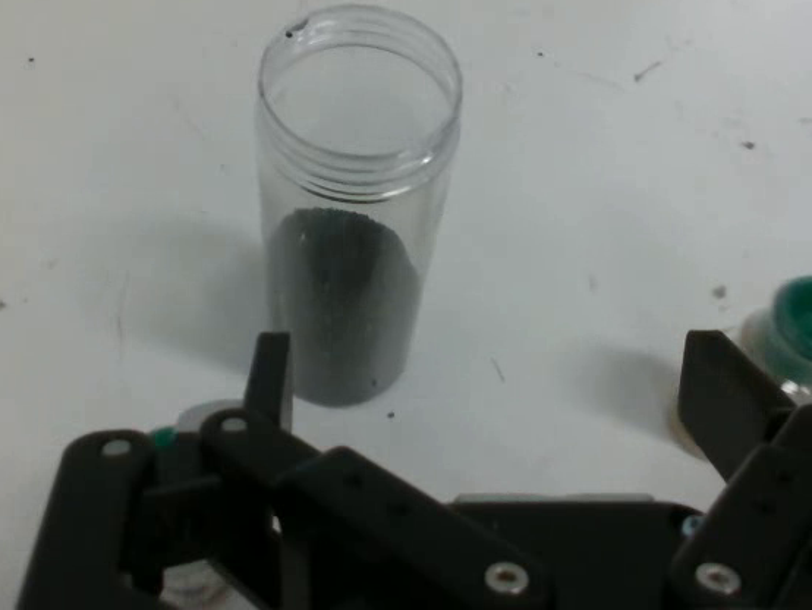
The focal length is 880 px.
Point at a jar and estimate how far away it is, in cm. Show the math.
Position in the image: (361, 88)
Endpoints: (261, 204), (443, 204)
Apparent span = 443 − 261 = 182 px
True span ≈ 6.0 cm
Depth = focal length × true span ÷ apparent span = 880 × 6.0 ÷ 182 = 29.0 cm
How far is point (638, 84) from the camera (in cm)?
50.4
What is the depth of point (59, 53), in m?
0.50
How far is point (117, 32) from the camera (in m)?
0.51
